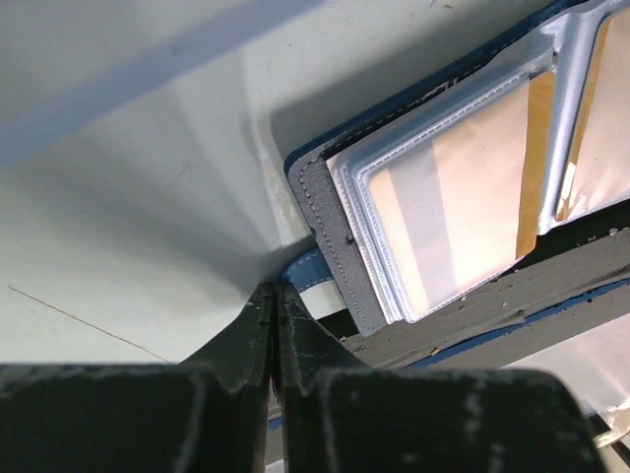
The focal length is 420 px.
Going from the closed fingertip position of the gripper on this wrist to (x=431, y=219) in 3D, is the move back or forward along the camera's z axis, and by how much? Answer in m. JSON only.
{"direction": "back", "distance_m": 0.020}

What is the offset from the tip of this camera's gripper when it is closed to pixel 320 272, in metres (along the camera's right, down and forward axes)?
(0.016, -0.007, 0.001)

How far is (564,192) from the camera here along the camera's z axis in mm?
157

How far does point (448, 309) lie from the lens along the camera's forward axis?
0.692 feet

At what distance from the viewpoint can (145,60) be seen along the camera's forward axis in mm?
81

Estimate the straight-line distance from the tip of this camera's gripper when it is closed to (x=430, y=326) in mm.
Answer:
101

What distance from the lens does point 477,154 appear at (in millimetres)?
117

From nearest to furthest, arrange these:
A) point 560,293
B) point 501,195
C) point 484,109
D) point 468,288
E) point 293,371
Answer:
point 293,371 → point 484,109 → point 501,195 → point 468,288 → point 560,293

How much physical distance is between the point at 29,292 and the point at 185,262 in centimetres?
4.3

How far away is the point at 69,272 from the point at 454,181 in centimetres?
10.9

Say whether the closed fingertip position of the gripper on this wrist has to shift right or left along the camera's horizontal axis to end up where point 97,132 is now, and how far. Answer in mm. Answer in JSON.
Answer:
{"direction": "left", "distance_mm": 33}

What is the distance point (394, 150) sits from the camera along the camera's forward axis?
4.14 inches

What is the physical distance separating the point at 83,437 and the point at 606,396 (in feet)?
2.263

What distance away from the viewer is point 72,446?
0.096 ft

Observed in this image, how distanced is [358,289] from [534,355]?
220 millimetres

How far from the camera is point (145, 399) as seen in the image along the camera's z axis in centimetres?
3.2

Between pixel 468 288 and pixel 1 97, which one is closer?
pixel 1 97

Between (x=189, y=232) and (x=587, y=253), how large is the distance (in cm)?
20.5

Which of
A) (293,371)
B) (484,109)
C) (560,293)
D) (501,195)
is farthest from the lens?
(560,293)

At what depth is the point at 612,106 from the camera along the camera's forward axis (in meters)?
0.134

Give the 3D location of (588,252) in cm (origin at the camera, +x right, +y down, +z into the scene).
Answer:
(13.7, 0.8, 22.5)

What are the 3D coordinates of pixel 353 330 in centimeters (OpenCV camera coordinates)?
(1.7, 4.2, 18.9)

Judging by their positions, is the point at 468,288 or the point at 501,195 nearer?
the point at 501,195

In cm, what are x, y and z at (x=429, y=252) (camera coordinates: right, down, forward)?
(3.6, 0.5, 14.0)

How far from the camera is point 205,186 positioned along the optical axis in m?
0.108

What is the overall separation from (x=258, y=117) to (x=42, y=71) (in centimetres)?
4.5

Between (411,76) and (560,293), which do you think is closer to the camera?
(411,76)
